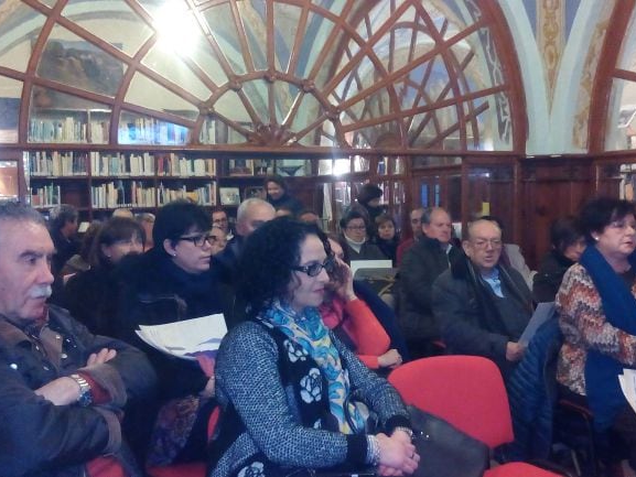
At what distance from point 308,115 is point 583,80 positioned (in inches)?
92.8

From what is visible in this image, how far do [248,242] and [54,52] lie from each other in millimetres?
6776

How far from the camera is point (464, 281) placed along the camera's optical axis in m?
3.61

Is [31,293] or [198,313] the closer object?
[31,293]

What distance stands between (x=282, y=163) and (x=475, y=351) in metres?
6.50

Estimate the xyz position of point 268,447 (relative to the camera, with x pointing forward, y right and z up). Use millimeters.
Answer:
(1781, -124, -523)

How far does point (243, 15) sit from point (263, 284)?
5659 mm

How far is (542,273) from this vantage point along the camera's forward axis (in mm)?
4035

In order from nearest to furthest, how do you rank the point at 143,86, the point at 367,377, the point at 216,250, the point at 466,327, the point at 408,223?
the point at 367,377, the point at 466,327, the point at 216,250, the point at 408,223, the point at 143,86

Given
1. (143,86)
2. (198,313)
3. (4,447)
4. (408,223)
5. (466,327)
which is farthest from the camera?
(143,86)

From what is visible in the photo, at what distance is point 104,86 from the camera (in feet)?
28.2

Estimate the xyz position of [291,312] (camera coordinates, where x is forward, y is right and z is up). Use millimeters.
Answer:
(1997, -74, -207)

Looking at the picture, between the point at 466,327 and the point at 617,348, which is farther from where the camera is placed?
the point at 466,327

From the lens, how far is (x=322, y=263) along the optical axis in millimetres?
2032

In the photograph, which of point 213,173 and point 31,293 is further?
point 213,173

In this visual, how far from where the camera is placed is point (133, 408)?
231 centimetres

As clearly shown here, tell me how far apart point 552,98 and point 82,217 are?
5.54m

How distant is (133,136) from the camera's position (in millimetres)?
5494

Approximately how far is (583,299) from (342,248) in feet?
3.99

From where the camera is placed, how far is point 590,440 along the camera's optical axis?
298 cm

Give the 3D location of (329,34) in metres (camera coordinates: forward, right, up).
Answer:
(5.87, 0.09, 1.69)

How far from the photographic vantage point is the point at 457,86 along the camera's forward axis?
6.17 m

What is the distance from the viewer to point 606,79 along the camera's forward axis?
5810mm
